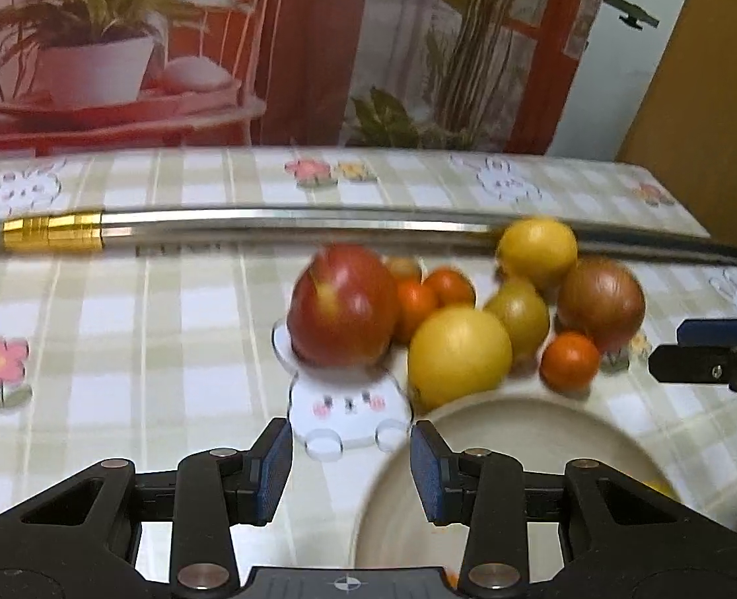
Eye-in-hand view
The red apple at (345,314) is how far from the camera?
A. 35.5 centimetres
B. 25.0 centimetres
B
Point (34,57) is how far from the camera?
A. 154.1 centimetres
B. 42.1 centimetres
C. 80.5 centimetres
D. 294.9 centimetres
B
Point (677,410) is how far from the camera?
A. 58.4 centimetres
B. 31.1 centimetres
B
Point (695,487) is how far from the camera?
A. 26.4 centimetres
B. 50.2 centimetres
A
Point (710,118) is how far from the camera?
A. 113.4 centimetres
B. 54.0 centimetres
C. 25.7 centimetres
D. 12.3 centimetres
B
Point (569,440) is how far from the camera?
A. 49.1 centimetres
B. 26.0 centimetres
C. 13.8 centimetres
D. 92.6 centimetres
B
